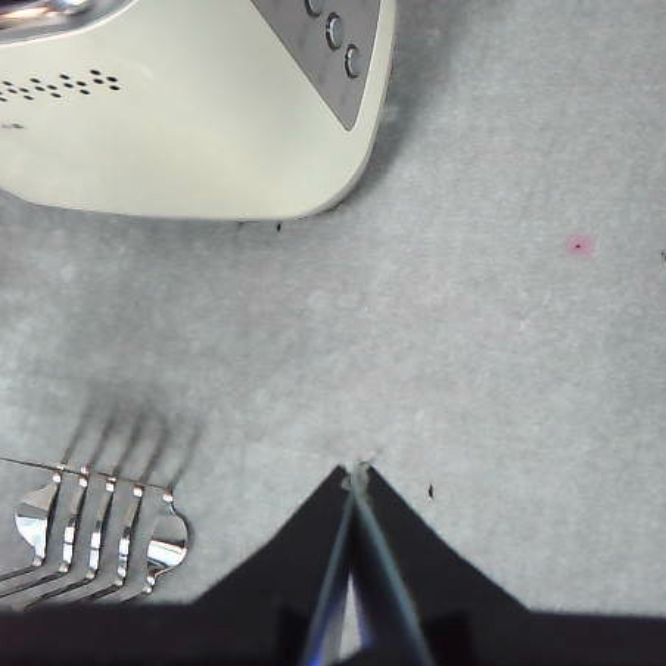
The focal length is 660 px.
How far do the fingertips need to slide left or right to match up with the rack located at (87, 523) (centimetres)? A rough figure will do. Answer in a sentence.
The left/right gap between the gripper fingers and the rack located at (87, 523) measures 15 centimetres left.
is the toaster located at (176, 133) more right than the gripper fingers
Nope.
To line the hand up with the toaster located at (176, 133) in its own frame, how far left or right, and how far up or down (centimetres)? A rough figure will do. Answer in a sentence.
Aligning the claw with the toaster located at (176, 133) in the gripper's own frame takes 7 centimetres left and 6 centimetres up.
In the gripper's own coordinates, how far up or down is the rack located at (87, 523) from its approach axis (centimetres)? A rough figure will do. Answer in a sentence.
The up/down move of the end effector in its own frame that lines it up with the rack located at (87, 523) is 15 centimetres down.
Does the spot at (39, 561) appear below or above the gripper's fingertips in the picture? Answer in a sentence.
The spot at (39, 561) appears below the gripper's fingertips in the picture.
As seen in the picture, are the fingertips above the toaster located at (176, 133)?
Nope.
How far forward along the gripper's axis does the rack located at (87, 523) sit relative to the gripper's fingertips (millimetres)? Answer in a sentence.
Along the gripper's pointing direction, the rack located at (87, 523) lies ahead of the fingertips by 192 millimetres.
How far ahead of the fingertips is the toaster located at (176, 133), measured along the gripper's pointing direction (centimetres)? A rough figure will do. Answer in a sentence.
To be level with the toaster located at (176, 133), the gripper must still advance 15 centimetres.
